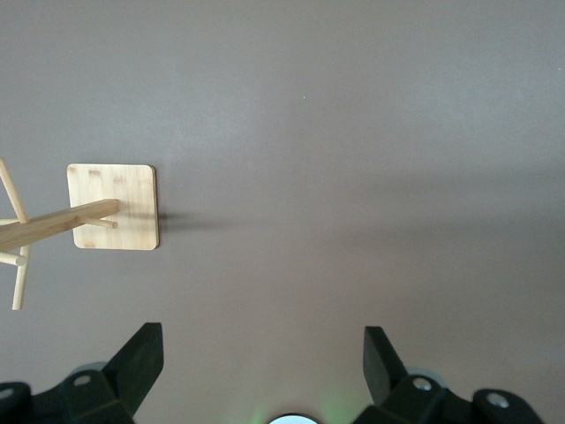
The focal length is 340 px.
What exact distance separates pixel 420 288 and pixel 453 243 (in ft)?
0.343

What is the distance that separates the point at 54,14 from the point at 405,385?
74.9 centimetres

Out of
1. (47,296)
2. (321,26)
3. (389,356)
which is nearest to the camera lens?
(389,356)

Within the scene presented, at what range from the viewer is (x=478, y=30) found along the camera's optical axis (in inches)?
22.17

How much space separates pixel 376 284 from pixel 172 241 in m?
0.398

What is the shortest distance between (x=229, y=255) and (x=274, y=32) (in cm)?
40.2

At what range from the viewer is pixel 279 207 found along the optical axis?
0.631 m

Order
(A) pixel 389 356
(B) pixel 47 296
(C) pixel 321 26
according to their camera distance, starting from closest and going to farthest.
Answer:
(A) pixel 389 356
(C) pixel 321 26
(B) pixel 47 296

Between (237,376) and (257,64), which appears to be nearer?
(257,64)

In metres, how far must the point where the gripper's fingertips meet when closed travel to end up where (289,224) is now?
0.475

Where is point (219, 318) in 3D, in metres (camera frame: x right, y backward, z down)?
(-0.131, -0.678, 0.204)

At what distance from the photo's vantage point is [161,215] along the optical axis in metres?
0.641

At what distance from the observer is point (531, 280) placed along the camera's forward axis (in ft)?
2.114

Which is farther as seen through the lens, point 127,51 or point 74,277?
point 74,277

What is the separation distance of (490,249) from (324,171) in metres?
0.344

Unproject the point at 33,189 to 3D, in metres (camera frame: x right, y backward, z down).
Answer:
(-0.472, -0.637, -0.050)

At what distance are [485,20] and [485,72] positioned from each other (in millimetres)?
81

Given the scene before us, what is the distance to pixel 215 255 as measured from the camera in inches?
25.68

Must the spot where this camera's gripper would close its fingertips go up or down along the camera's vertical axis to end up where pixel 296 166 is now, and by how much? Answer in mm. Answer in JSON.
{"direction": "up", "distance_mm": 151}

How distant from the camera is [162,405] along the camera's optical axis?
28.38 inches

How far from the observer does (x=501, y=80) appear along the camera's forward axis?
57.8 centimetres

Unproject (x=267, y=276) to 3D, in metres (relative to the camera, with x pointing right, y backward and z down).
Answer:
(-0.035, -0.658, 0.115)

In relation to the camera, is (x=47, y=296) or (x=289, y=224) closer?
(x=289, y=224)

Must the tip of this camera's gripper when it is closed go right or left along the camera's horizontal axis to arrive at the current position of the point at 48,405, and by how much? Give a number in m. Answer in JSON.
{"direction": "left", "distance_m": 0.061}

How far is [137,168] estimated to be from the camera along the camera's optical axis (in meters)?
0.615

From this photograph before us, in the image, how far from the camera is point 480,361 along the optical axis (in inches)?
26.76

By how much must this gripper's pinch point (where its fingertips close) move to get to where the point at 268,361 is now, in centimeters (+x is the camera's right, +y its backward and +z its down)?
(-2.3, -52.9, 23.4)
